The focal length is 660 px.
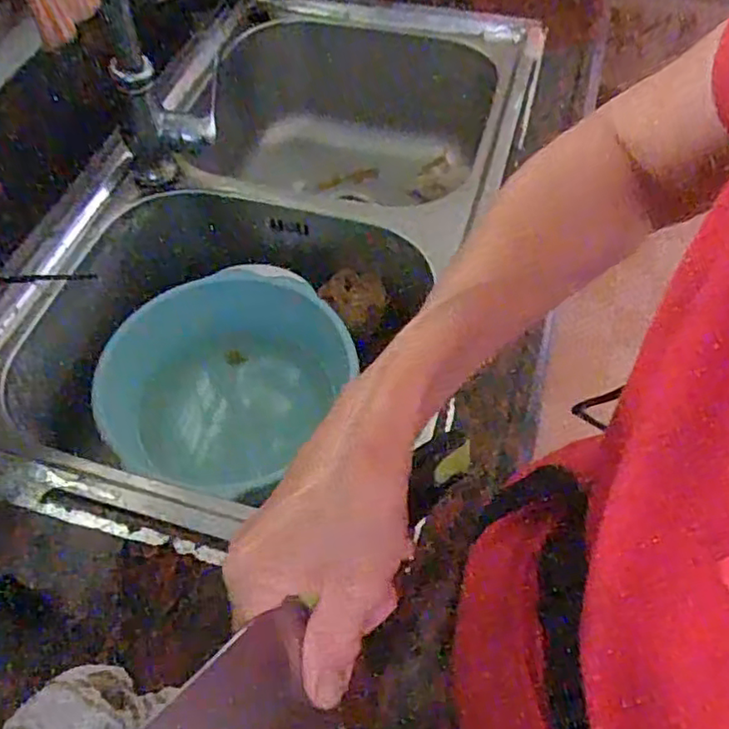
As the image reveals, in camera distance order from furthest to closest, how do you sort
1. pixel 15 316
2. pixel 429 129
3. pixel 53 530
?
pixel 429 129 → pixel 15 316 → pixel 53 530

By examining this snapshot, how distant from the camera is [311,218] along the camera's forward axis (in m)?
0.712

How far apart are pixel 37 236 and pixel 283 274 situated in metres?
0.252

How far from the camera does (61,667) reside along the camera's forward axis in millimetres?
414

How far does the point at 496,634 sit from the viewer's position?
31.3cm

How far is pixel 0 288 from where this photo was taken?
1.940ft

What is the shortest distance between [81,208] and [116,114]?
100 millimetres

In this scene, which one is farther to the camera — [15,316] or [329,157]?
[329,157]

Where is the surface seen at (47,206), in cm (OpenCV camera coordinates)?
(-31.5, -15.6, 64.6)

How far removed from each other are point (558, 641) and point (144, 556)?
30.3cm

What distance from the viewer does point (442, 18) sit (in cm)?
88.1

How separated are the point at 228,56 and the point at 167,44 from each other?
2.96 inches

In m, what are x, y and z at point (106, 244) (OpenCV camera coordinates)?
(-0.265, -0.123, 0.670)

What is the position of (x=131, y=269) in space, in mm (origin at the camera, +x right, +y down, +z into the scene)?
(-246, -100, 685)

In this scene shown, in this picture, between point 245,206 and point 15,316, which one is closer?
point 15,316

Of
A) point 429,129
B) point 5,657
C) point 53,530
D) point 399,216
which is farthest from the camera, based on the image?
point 429,129

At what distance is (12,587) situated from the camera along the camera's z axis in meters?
0.442

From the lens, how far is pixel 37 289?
2.016ft

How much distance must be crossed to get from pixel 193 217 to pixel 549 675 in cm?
58.9

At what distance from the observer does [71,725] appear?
0.388 m

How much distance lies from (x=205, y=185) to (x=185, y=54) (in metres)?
0.240

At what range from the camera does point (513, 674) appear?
304 mm

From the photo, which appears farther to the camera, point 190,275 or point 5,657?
point 190,275
